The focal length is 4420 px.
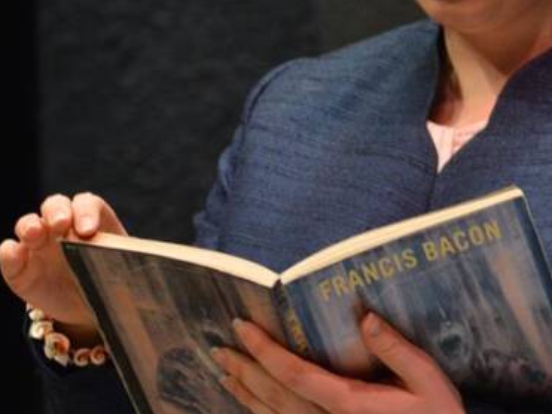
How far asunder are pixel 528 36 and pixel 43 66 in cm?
230

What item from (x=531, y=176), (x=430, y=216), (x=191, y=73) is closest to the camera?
(x=430, y=216)

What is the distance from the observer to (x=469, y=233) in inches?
102

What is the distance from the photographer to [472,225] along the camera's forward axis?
2590 mm

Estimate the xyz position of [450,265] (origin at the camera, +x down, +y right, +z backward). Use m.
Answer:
(0.03, 0.10, -2.62)

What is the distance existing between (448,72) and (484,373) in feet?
2.43

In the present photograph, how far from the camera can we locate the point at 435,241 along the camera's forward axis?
261cm

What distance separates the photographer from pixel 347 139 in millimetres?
3433

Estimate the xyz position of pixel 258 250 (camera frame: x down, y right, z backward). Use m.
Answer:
(0.03, -0.01, -3.38)

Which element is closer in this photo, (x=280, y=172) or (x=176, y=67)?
(x=280, y=172)

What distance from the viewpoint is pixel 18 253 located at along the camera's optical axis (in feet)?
10.2

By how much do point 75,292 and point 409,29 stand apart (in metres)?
0.52

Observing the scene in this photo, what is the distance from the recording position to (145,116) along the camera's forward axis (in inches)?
217

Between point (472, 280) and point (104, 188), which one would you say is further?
point (104, 188)

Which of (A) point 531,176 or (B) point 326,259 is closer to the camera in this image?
(B) point 326,259

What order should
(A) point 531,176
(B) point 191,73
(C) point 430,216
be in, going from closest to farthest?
(C) point 430,216, (A) point 531,176, (B) point 191,73

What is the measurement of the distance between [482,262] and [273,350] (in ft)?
0.55

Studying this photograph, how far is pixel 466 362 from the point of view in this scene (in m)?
2.77

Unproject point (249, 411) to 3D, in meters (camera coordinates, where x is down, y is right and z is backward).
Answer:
(0.13, -0.02, -2.88)

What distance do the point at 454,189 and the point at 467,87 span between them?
0.20 m

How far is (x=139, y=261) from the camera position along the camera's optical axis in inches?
111

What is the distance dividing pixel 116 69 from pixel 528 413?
9.13 feet

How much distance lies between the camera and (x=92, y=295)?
2.98 metres
